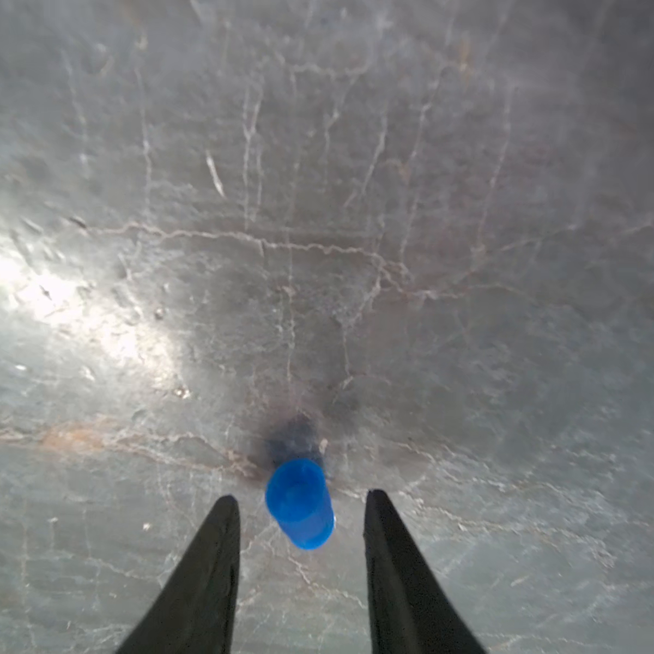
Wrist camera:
What is the distance between the camera and the loose stopper?
3.7 inches

